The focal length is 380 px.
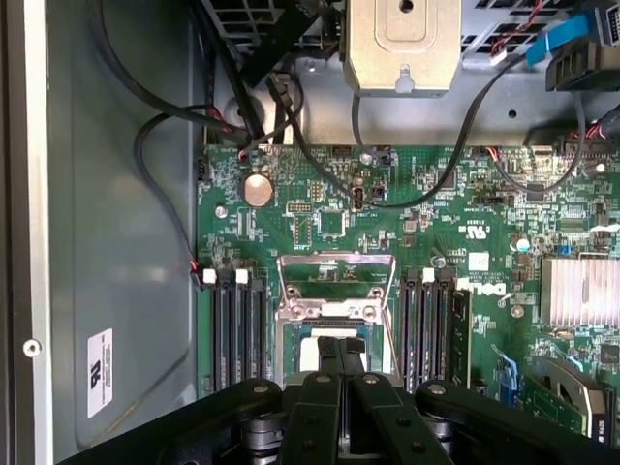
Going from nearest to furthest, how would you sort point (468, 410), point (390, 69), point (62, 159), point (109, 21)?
point (468, 410) < point (62, 159) < point (109, 21) < point (390, 69)

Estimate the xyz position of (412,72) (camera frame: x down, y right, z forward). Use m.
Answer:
(-0.071, 0.044, 0.163)

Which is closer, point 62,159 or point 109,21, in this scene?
point 62,159

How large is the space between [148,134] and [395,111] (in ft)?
0.525

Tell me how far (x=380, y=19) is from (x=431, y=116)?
10.9 cm

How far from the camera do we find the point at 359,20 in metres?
0.163

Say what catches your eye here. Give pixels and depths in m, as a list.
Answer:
- cpu (308, 356): 0.245 m

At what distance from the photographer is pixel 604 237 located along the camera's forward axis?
243 millimetres

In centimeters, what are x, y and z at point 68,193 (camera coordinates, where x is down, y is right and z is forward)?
(-1.4, -8.0, 12.5)

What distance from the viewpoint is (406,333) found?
0.248 meters

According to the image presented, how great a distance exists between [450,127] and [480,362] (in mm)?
159

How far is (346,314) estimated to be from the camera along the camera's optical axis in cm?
24.4

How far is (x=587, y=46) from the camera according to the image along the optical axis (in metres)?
0.168

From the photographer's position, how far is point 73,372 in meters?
0.130

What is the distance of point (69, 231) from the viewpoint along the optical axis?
0.126 metres

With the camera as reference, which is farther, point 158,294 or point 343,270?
point 343,270

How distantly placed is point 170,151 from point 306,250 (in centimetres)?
10.2

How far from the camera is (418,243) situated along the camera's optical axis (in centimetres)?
24.8
